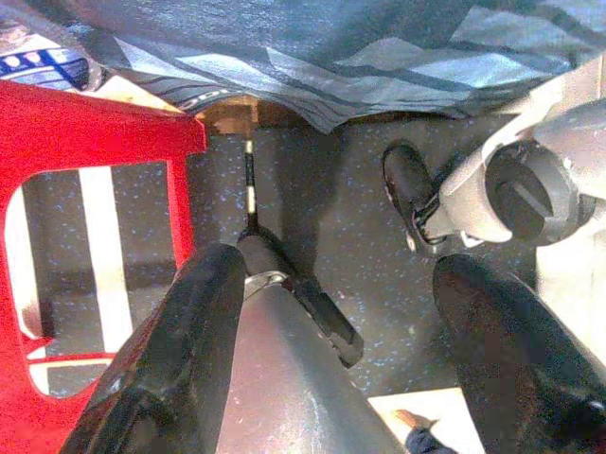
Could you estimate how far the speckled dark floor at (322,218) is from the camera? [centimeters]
65.5cm.
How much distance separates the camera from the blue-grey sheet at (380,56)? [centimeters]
28.9cm.
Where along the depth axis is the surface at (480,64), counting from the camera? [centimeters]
32.6cm.
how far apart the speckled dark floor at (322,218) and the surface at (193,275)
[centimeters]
58.1cm.
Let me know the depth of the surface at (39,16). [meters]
0.282m.
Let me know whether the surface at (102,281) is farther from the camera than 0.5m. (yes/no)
Yes.
